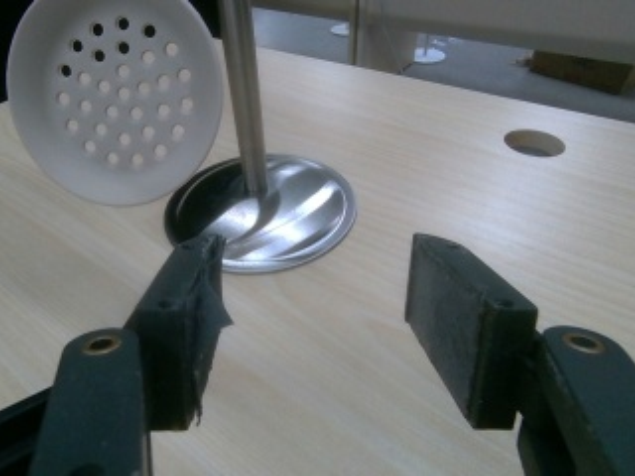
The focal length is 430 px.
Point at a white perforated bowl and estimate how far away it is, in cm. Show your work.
Pixel: (116, 80)
Edges: (8, 102), (221, 102)
Size in pixels = 221 - 8 = 213 px
Physical size ≈ 9.2 cm
Distance from the camera = focal length · physical size / size in pixels = 430 · 9.2 / 213 = 18.6 cm
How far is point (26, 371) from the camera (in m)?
0.239
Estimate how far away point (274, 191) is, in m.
0.337
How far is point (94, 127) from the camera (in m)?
0.196
